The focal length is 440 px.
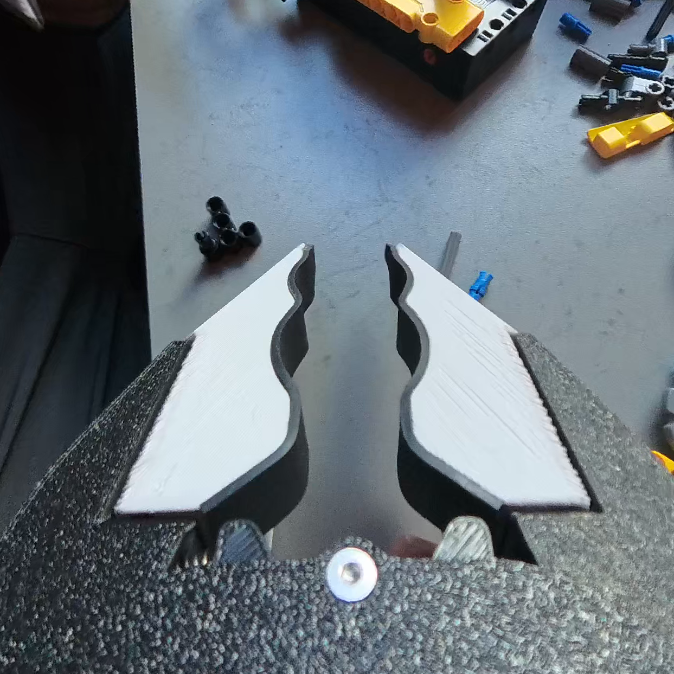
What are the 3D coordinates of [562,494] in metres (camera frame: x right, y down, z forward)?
(0.034, 0.023, 0.066)

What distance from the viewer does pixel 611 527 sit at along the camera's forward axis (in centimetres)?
6.2

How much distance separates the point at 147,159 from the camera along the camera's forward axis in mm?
186

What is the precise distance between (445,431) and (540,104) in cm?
17.4

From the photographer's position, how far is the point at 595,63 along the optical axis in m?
0.176

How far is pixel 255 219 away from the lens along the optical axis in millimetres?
176

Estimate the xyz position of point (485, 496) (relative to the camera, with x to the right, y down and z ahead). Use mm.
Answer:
(22, 23, 66)

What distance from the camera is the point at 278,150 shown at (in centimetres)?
18.3

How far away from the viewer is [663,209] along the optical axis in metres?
0.164

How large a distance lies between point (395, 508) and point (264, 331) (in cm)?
8.3

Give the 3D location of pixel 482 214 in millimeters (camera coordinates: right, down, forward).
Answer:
(59, -51, 170)

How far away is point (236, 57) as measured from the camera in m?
0.197

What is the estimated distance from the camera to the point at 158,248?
6.92 inches

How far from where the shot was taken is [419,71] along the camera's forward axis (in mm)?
184
